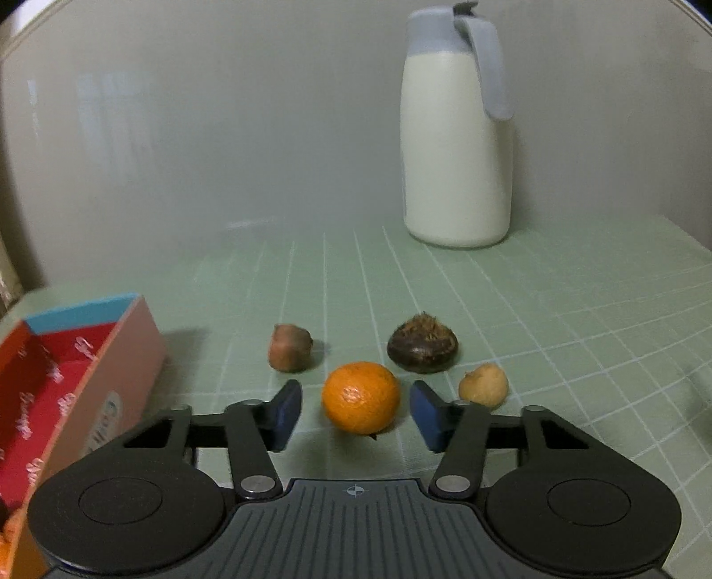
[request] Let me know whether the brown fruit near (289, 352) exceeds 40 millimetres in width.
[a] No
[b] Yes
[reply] [a] No
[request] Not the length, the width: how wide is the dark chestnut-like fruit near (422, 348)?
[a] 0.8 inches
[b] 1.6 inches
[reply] [b] 1.6 inches
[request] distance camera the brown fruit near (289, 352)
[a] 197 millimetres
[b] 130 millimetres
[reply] [a] 197 millimetres
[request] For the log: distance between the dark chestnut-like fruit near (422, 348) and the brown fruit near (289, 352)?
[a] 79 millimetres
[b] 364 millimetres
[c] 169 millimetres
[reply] [a] 79 millimetres
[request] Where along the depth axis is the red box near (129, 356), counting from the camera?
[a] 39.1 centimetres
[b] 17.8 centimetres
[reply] [b] 17.8 centimetres
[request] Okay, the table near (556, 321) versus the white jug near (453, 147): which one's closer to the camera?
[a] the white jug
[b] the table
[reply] [b] the table
